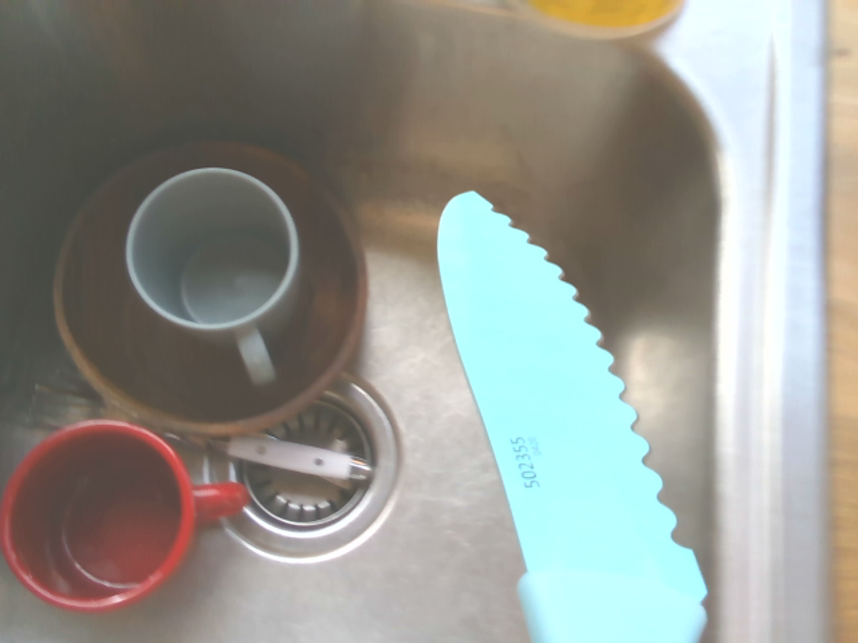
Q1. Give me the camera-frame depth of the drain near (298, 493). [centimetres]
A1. 50.5 cm

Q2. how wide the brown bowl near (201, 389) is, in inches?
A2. 6.8 in

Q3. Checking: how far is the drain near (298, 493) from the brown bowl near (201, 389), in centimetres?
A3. 8.9 cm

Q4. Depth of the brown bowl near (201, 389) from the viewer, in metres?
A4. 0.478 m

